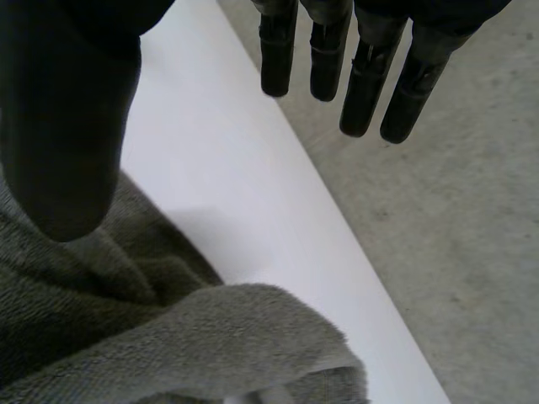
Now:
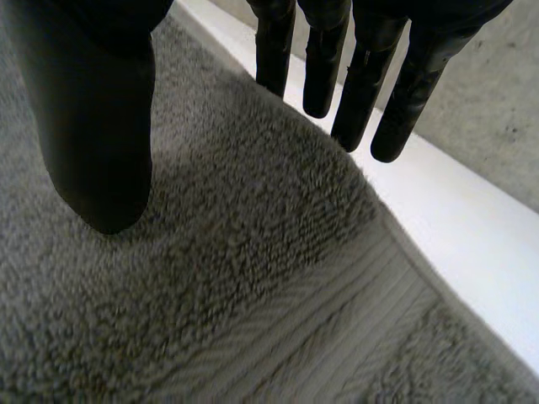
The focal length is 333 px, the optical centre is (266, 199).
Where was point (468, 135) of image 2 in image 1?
[357, 204]
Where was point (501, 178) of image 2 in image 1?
[365, 241]
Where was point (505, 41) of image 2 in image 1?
[401, 152]
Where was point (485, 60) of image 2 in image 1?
[386, 158]
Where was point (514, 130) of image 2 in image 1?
[385, 213]
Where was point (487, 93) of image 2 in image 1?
[379, 181]
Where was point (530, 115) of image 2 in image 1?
[396, 208]
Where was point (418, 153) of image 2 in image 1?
[318, 205]
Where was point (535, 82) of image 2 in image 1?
[406, 188]
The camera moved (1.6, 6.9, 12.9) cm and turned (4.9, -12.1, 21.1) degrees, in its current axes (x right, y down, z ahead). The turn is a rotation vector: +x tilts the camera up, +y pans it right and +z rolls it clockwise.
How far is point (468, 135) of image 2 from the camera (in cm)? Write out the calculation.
In image 1: (357, 204)
Lens distortion: small
With the camera's turn undone = (357, 204) rotated by (-4.9, 12.1, -21.1) degrees = (438, 184)
Disparity in y = 184 − 135 = 49 px
Pixels from centre = 184 − 199 = -15 px
Depth = (focal length × move down − pixels from centre × move ahead) ÷ disparity = (333 × 6.9 − (-15) × 12.9) ÷ 49 = (2297.7 − (-193.5)) ÷ 49 = 2491.2 ÷ 49 = 50.8 cm
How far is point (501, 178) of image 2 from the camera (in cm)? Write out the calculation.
In image 1: (365, 241)
Lens distortion: small
With the camera's turn undone = (365, 241) rotated by (-4.9, 12.1, -21.1) degrees = (463, 219)
Disparity in y = 219 − 178 = 41 px
Pixels from centre = 219 − 199 = 20 px
Depth = (focal length × move down − pixels from centre × move ahead) ÷ disparity = (333 × 6.9 − 20 × 12.9) ÷ 41 = (2297.7 − 258) ÷ 41 = 2039.7 ÷ 41 = 49.7 cm
